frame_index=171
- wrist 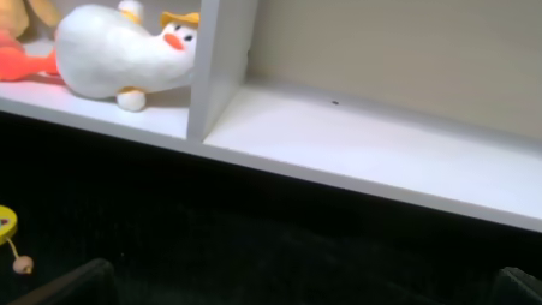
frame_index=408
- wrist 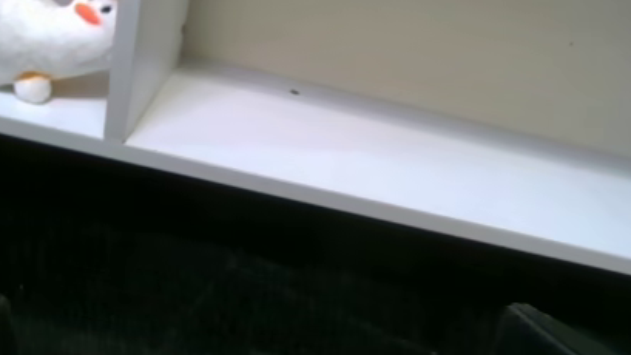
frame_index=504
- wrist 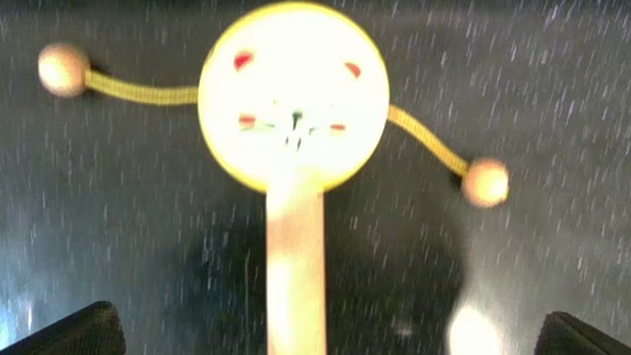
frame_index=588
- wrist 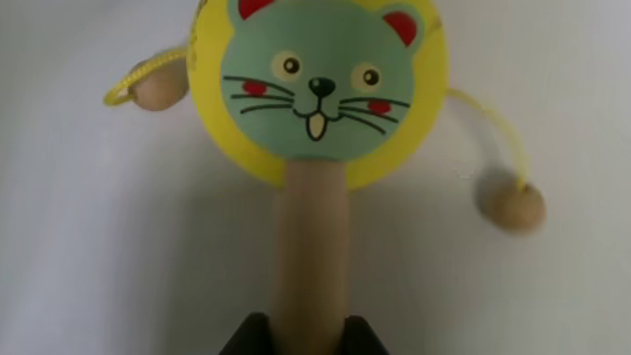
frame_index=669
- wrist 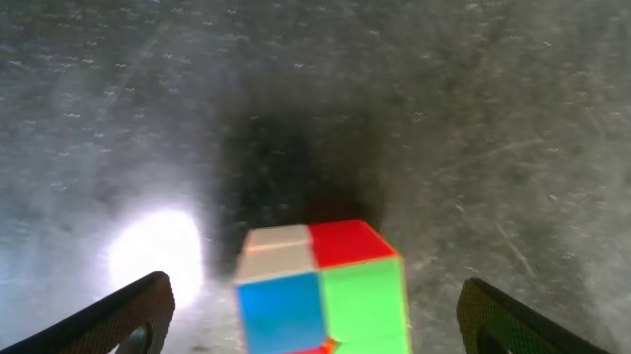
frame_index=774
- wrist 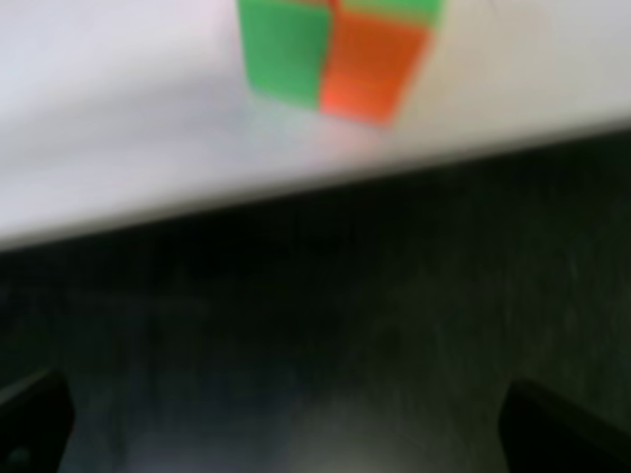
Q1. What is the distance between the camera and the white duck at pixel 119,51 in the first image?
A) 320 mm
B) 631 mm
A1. A) 320 mm

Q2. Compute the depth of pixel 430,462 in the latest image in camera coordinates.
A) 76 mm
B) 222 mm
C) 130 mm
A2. B) 222 mm

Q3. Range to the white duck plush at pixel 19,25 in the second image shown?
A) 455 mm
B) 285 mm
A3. B) 285 mm

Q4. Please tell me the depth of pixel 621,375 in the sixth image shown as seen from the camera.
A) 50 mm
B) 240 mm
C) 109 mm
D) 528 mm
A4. B) 240 mm

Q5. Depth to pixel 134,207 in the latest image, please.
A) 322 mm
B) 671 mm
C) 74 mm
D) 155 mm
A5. D) 155 mm

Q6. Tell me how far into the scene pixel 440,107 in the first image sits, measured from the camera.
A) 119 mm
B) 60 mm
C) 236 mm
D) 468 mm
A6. D) 468 mm

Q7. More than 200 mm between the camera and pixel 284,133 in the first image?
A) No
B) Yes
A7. B) Yes

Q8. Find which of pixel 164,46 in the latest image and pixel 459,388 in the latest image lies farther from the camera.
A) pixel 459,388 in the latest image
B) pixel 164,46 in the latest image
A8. A) pixel 459,388 in the latest image

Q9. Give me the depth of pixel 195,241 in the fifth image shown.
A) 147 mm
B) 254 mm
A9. A) 147 mm

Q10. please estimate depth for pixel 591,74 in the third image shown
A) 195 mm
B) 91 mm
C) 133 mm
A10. C) 133 mm

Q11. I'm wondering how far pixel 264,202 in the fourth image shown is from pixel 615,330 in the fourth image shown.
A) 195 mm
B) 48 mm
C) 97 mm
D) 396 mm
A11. C) 97 mm

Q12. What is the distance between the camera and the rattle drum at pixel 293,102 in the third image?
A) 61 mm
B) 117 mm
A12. B) 117 mm

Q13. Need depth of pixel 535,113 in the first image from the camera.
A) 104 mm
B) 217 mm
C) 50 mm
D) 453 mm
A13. D) 453 mm

